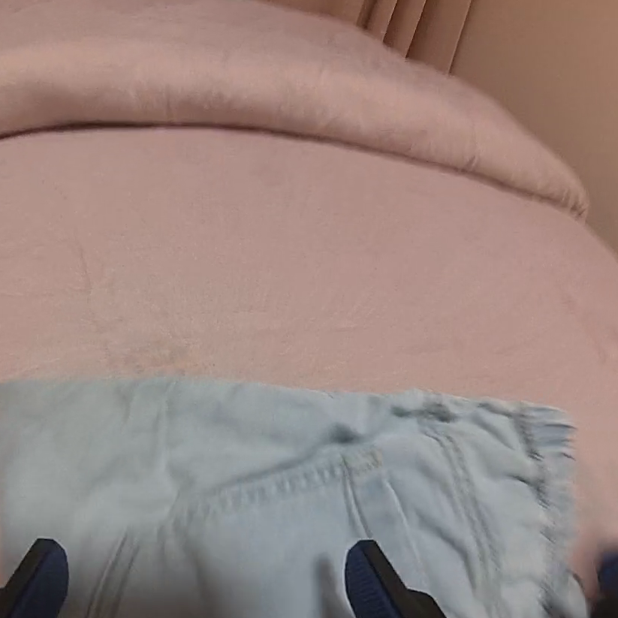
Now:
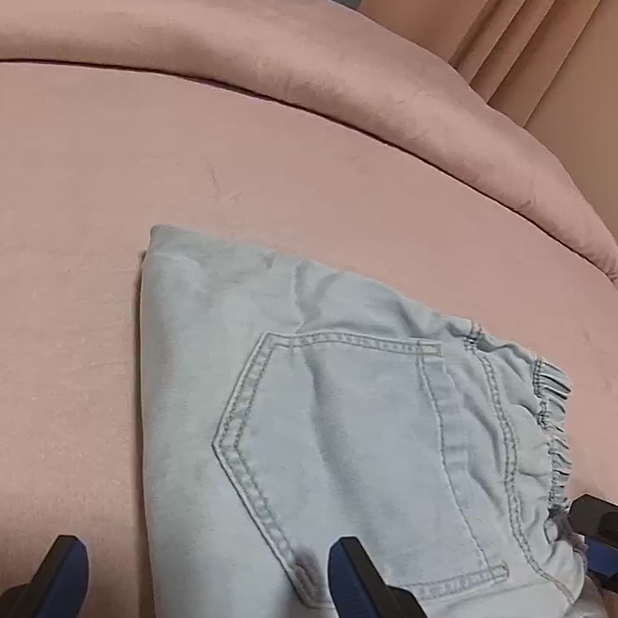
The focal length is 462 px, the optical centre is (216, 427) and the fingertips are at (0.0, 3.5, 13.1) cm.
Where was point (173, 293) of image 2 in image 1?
[11, 492]
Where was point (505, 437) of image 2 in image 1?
[482, 549]
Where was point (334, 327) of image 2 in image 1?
[217, 492]
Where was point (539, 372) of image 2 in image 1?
[529, 423]
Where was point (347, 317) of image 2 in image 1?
[235, 470]
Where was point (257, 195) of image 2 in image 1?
[143, 269]
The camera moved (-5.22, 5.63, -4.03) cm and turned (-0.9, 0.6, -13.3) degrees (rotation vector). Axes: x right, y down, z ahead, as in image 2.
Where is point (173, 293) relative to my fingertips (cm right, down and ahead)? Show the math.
Match in image 1: (11, 492)
Lens distortion: large, but it has little effect on this depth
Without the rotation = (11, 492) rotated by (0.9, -0.6, 13.3) degrees = (-3, 435)
Disparity in x = -3 - 173 = -176 px
Pixels from centre = -3 - 216 = -219 px
Depth = (focal length * move right - pixels from centre * move ahead) / disparity = (462 * (-5.22) - (-219) * (-4.03)) / (-176) = (-2411.64 - 882.57) / (-176) = -3294.21 / (-176) = 18.7 cm
Right of the camera ≈ -1.8 cm
Down from the camera ≈ -5.6 cm
From the fingertips = (right, down, depth) - fingertips = (-1.8, -5.6, 18.7) - (0.0, 3.5, 13.1) = (-1.8, -9.1, 5.6) cm
Between the fingers? no
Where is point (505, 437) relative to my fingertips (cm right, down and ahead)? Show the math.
Match in image 1: (482, 549)
Lens distortion: too large to triangulate
Depth by eye ≈ 17.4 cm
Right of the camera ≈ 12.7 cm
Down from the camera ≈ 0.4 cm
From the fingertips = (right, down, depth) - fingertips = (12.7, 0.4, 17.4) - (0.0, 3.5, 13.1) = (12.7, -3.1, 4.3) cm
Between the fingers? no
